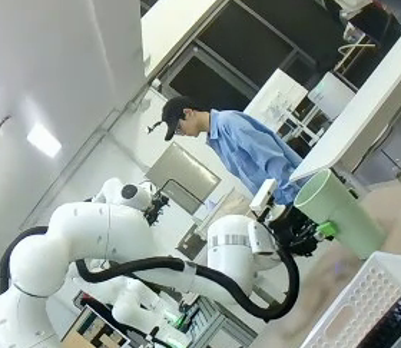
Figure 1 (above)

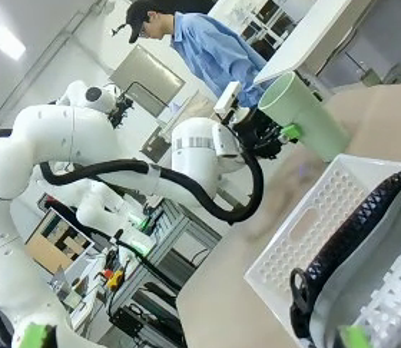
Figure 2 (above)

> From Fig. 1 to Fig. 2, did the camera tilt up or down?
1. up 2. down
2
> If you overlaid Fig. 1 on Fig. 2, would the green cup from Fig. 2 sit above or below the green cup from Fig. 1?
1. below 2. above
2
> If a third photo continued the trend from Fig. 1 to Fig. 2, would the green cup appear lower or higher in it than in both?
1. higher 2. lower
1
